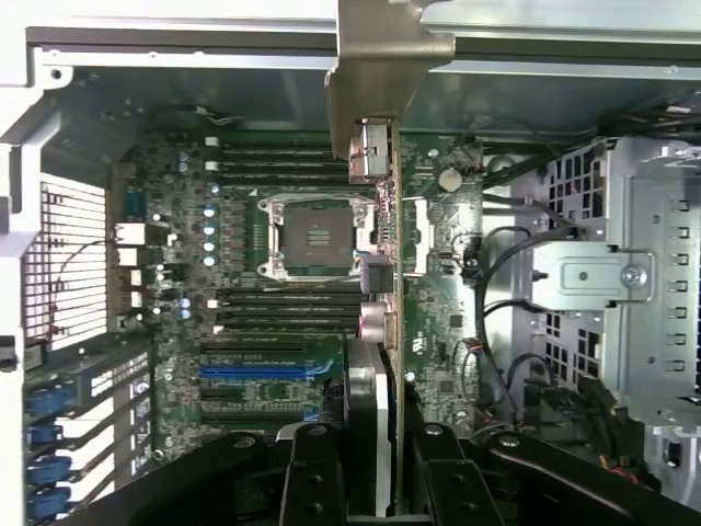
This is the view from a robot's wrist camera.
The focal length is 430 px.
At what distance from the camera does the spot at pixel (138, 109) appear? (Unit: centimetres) approximately 30.9 centimetres
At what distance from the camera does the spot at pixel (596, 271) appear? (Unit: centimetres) approximately 29.9 centimetres
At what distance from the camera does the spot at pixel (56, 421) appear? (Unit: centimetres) approximately 26.1 centimetres
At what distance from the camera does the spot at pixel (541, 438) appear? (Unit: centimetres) approximately 31.5 centimetres
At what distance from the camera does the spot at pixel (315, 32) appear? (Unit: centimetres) approximately 22.0 centimetres
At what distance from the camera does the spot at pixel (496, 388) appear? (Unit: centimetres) approximately 38.2 centimetres
